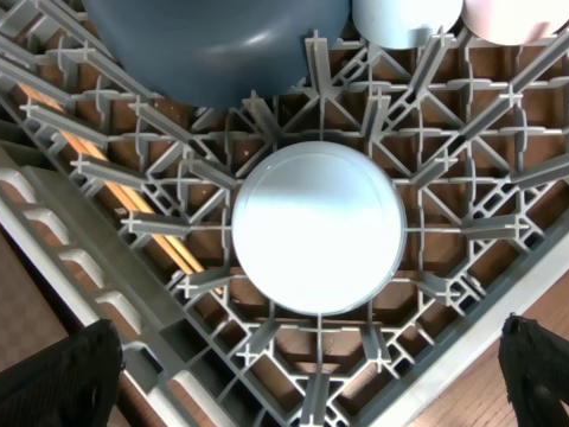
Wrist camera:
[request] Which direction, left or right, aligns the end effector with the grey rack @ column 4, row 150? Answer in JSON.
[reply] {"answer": "left"}
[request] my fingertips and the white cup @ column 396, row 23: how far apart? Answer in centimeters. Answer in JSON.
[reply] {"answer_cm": 22.8}
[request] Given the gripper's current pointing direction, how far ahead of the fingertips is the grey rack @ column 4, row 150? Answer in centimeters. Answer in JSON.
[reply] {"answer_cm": 20.7}
